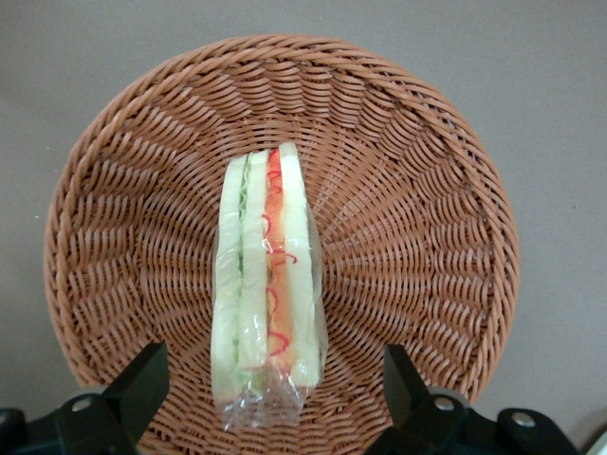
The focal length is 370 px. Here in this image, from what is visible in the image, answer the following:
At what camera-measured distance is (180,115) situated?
232mm

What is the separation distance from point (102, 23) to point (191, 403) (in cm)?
28.0

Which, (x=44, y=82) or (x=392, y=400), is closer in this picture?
(x=392, y=400)

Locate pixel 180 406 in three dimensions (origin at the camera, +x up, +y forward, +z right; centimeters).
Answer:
(-12.5, 26.4, -9.0)

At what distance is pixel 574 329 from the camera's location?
0.945 feet

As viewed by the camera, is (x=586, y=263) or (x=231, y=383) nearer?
(x=231, y=383)

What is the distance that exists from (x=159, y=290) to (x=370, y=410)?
0.177 m

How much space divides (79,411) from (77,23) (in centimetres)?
27.1

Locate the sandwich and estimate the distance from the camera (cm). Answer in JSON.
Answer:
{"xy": [266, 284], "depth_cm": 17.1}

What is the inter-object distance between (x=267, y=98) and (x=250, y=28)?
0.060 metres

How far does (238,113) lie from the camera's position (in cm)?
25.0

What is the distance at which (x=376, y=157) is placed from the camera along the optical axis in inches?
10.17

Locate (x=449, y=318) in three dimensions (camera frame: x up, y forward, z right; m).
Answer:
(-0.059, 0.252, 0.098)

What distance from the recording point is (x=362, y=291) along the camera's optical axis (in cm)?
26.6

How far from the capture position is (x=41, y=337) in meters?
0.292

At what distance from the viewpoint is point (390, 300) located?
0.874 ft

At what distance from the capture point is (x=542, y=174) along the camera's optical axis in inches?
10.68

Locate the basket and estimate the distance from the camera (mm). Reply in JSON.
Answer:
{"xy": [427, 238], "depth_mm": 264}

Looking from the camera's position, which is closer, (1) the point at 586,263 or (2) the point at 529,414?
(2) the point at 529,414
